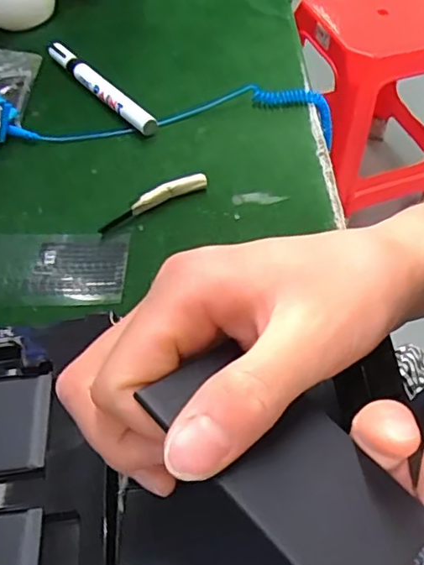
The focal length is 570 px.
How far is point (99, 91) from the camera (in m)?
0.470
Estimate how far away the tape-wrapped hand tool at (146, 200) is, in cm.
40.9
